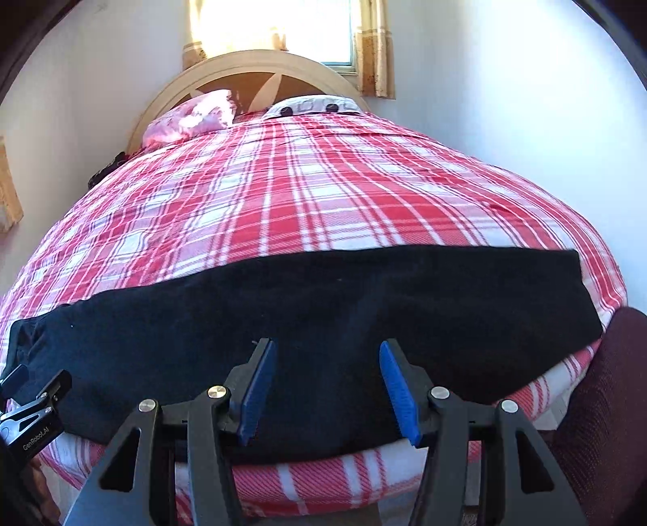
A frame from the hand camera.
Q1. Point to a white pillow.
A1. 311,105

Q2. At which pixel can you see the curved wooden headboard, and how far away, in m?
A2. 259,69, 1.217 metres

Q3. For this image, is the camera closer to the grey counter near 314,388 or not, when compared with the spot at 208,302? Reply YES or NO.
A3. I can't spot any grey counter.

